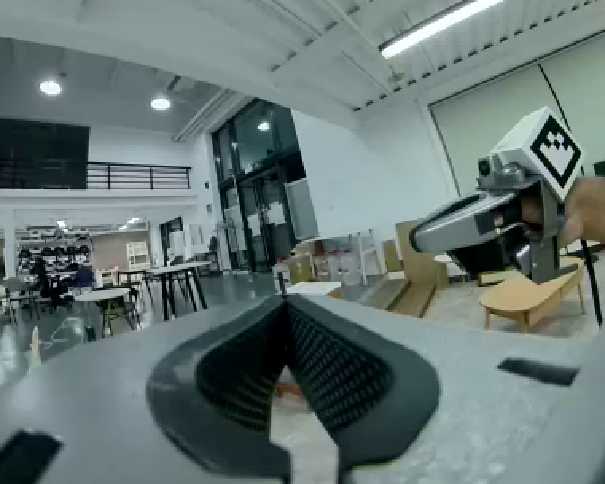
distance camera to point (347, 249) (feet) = 12.6
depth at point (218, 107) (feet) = 18.6
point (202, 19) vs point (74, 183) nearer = point (202, 19)
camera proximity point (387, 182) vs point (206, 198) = point (387, 182)
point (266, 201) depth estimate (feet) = 19.5
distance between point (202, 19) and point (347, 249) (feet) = 11.4
